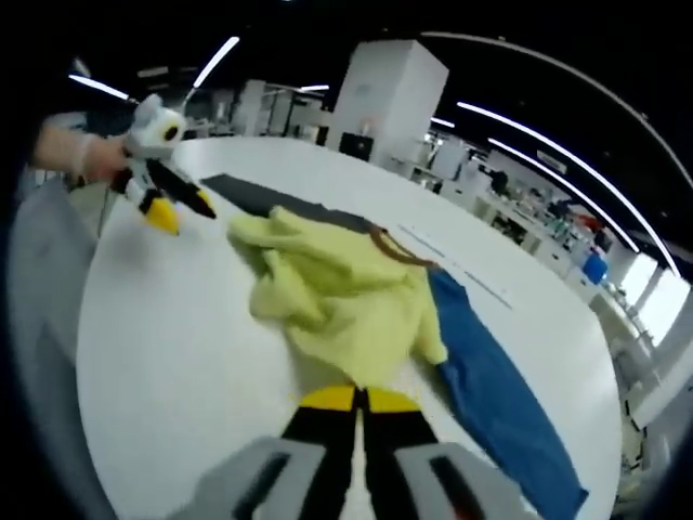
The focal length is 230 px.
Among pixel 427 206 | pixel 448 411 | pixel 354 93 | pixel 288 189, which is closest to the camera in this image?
pixel 448 411

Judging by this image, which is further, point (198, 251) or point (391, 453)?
point (198, 251)

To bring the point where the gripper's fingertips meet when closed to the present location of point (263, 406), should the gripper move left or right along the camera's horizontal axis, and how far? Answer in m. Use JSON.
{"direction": "left", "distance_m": 0.078}

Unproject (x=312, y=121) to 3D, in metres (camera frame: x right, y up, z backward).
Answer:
(-1.077, 3.841, -4.568)

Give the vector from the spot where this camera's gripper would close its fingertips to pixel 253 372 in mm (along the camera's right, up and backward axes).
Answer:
(-92, -18, -29)

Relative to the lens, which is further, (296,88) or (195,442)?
(296,88)

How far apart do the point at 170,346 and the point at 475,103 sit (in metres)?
5.431

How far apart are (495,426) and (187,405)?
0.272 m

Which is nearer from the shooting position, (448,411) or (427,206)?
(448,411)

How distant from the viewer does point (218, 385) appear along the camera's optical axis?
13.8cm

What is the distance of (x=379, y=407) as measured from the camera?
86mm

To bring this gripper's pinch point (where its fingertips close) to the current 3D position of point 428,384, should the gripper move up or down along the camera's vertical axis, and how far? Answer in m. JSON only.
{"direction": "down", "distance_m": 0.044}

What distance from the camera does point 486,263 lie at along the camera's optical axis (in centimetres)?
48.0

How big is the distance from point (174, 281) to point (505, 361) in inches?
16.36

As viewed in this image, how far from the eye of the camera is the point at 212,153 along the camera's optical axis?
2.370ft

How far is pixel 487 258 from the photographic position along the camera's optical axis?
0.511 meters

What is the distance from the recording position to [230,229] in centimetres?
30.3

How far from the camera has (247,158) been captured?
702 millimetres

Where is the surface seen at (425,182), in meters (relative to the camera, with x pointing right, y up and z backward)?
(0.923, 1.298, -2.796)

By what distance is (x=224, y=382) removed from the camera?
5.55 inches

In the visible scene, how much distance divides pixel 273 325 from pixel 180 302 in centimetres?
10.5

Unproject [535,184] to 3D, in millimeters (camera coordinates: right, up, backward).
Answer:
(4611, 2431, -4189)

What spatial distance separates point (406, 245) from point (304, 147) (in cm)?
108.3

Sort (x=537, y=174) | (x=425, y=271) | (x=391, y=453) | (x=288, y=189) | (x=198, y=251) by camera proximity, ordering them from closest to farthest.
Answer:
(x=391, y=453)
(x=198, y=251)
(x=425, y=271)
(x=288, y=189)
(x=537, y=174)

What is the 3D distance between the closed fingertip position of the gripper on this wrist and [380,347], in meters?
0.035

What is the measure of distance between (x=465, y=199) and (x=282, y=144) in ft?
5.902

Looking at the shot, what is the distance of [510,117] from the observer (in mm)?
2848
